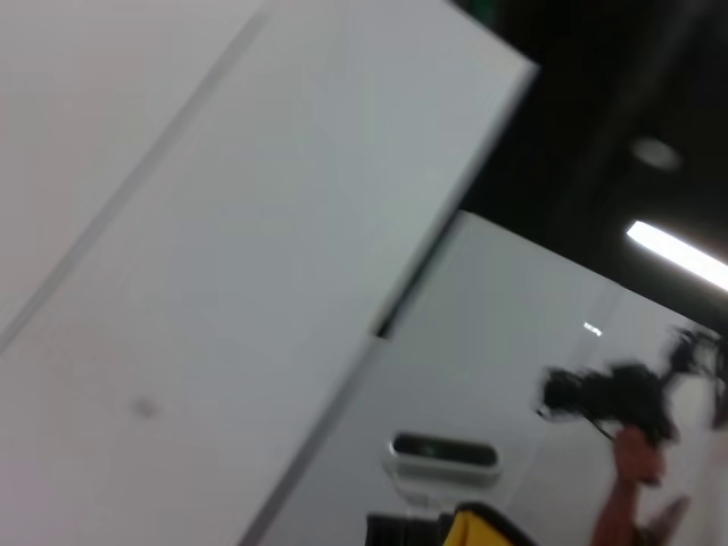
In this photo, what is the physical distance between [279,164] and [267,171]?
1.8cm

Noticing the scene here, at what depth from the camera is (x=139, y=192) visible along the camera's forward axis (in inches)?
35.12

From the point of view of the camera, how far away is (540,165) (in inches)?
113.22

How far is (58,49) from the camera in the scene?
659 millimetres

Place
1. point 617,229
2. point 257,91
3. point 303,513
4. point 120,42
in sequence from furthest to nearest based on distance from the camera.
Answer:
point 617,229 → point 303,513 → point 257,91 → point 120,42

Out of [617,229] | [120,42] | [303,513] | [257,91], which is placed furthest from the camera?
[617,229]

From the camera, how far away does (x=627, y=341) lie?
1.613 m

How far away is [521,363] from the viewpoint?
5.157 feet

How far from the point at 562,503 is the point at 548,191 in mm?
1725

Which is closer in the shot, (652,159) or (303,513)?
(303,513)

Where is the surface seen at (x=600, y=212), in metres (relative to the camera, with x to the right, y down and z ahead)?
(1.044, -0.275, 2.987)

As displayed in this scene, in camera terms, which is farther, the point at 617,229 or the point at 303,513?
the point at 617,229

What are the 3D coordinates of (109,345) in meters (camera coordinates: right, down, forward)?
(-0.302, 0.085, 0.854)

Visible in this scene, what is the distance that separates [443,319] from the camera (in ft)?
5.239

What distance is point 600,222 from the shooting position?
297.8cm

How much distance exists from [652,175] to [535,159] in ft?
1.967

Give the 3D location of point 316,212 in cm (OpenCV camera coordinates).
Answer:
(-5.4, -8.7, 93.8)

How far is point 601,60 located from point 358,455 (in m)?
2.012

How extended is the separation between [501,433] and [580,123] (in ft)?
5.741

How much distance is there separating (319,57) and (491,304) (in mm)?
836

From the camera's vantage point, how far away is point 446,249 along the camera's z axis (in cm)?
166.9

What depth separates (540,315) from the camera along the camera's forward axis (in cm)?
162.4
